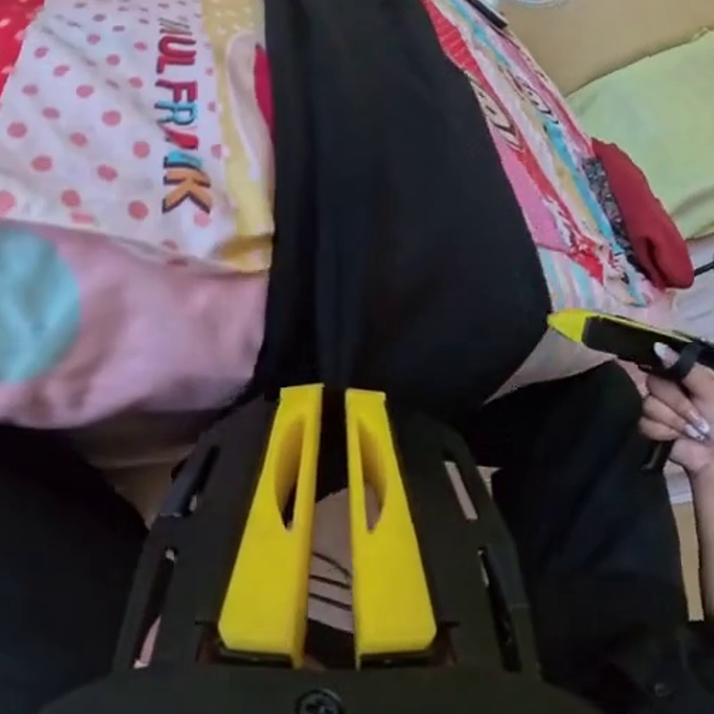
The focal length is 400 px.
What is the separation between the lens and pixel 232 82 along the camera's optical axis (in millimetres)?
193

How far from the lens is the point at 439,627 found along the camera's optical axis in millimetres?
59

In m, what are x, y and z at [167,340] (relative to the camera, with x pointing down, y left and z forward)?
(-0.008, 0.079, 0.156)

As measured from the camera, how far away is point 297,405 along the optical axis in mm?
111

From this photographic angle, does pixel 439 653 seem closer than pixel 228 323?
Yes

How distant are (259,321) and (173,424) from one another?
0.252 ft

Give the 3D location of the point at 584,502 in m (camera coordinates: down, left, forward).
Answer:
(0.148, -0.244, 0.365)

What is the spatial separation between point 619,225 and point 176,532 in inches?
37.58

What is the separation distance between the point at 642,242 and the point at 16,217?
0.950m

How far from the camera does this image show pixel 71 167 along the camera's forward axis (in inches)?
4.93

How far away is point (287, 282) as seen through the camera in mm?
181

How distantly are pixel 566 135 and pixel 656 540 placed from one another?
921mm

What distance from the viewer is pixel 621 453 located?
387 mm

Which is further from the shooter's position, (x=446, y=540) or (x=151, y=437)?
(x=151, y=437)

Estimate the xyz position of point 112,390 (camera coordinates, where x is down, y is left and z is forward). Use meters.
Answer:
(0.013, 0.106, 0.153)

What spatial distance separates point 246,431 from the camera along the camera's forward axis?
0.326 ft

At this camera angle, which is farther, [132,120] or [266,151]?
[266,151]

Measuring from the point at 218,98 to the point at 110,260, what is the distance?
11.6 centimetres

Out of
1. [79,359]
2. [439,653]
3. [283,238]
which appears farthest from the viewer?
[283,238]

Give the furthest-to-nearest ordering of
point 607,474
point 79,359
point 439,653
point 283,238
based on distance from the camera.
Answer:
point 607,474 → point 283,238 → point 79,359 → point 439,653

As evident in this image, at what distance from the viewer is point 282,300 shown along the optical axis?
0.180 metres

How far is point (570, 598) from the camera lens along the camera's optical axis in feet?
1.021
